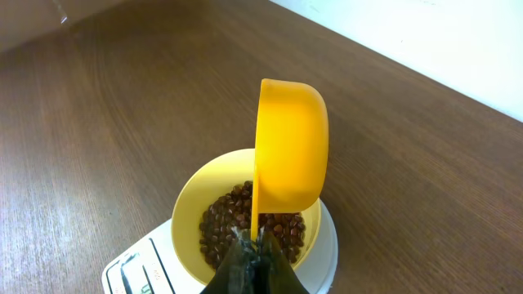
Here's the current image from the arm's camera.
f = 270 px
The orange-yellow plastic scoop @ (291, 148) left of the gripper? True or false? false
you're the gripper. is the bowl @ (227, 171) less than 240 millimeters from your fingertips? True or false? true
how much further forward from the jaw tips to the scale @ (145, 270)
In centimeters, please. 11.1 centimeters
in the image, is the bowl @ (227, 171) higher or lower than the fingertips higher
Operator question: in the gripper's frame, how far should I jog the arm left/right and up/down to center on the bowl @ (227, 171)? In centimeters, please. left 3.1 centimeters; down 5.5 centimeters
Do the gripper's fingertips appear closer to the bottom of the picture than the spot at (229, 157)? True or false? true
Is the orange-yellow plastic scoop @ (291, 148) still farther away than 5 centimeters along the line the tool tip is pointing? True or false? false
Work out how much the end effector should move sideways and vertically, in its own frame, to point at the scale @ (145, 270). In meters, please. left 0.111 meters; down 0.146 meters
